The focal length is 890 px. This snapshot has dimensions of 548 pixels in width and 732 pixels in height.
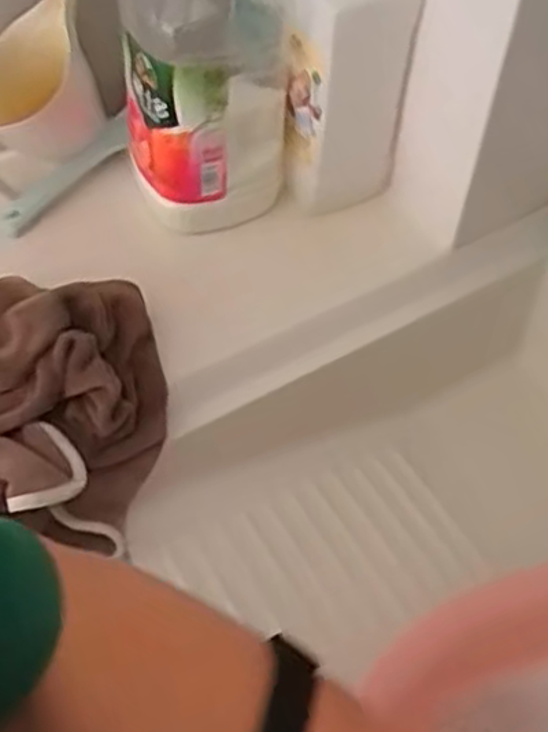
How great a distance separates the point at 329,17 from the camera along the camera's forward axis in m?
0.597

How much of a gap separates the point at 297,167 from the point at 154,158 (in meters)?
0.123

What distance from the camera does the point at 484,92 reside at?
0.605m

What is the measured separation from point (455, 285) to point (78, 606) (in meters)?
0.435

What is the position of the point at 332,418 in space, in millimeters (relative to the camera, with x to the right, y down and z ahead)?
(46, 40, 714)

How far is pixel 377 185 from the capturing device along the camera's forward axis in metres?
0.732

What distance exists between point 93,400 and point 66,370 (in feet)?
0.085

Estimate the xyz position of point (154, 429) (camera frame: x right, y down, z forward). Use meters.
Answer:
(-0.079, 0.041, 0.605)

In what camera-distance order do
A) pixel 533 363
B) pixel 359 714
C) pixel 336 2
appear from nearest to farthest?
pixel 359 714
pixel 336 2
pixel 533 363

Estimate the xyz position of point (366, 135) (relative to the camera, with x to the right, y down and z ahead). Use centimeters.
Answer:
(7.4, -18.4, 69.0)

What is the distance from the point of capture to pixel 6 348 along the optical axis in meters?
0.569

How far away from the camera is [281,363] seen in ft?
2.151

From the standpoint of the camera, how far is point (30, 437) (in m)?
0.568

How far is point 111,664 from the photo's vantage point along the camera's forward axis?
0.355m

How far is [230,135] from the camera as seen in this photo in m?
0.639

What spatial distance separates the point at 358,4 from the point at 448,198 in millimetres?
167

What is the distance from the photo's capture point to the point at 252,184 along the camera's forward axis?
0.700 meters

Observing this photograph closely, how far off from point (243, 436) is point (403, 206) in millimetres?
231

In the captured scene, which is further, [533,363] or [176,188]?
[533,363]

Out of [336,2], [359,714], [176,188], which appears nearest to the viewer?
[359,714]

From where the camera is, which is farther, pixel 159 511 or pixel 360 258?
pixel 360 258

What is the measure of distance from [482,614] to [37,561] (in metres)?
0.282
